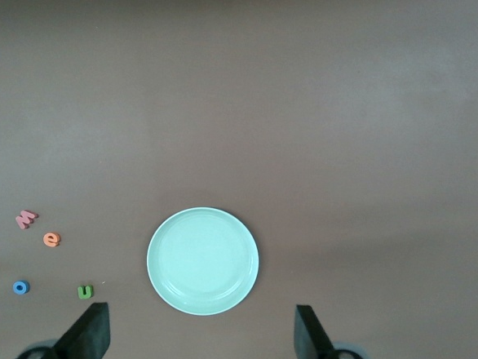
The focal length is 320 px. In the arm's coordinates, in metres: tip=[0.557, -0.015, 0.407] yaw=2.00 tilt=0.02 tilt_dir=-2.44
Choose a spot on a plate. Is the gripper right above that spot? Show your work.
Plate: at (202, 252)
Where the gripper would land: (218, 210)
Offset right in the image ~ -0.031 m
Offset up in the image ~ -0.078 m
Image right, in the arm's axes = (cos(yaw), sin(yaw)) = (cos(2.00), sin(2.00)) = (-0.416, 0.909)
Image up, in the arm's axes = (-sin(yaw), cos(yaw)) = (-0.909, -0.416)
Move = offset right * image right + offset up * image up = -0.031 * (-0.416, 0.909) + (-0.078) * (-0.909, -0.416) = (0.084, 0.004) m
Goal = tip + move = (0.557, -0.015) + (0.084, 0.004) = (0.641, -0.011) m
Distance to move = sqrt(0.084**2 + 0.004**2) = 0.084 m
Lined up (within 0.02 m)? 0.084 >= 0.02, so no
